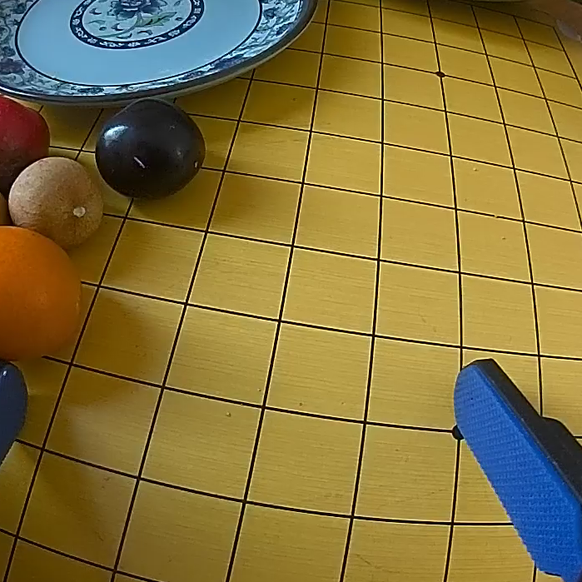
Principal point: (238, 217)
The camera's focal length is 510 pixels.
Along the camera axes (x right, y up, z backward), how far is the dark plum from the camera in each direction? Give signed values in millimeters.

(-24, 18, -130)

